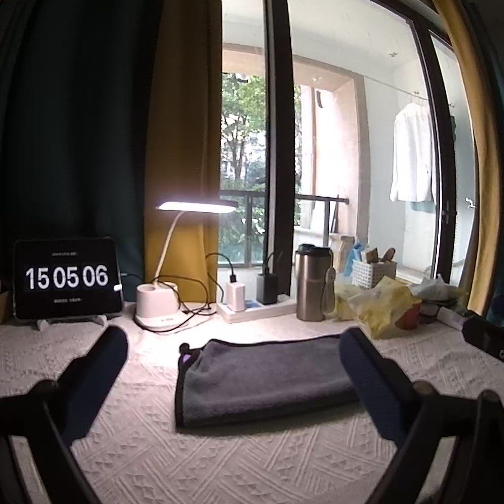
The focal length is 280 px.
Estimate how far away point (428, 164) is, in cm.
147.1
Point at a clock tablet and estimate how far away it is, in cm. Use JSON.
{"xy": [67, 279], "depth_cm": 51.9}
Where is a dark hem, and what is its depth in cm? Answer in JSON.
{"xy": [179, 399], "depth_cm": 29.2}
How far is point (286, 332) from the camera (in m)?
0.536
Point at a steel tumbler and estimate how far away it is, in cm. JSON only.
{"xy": [314, 283], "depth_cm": 57.2}
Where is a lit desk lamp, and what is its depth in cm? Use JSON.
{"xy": [161, 306], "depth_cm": 56.9}
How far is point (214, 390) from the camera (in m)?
0.322
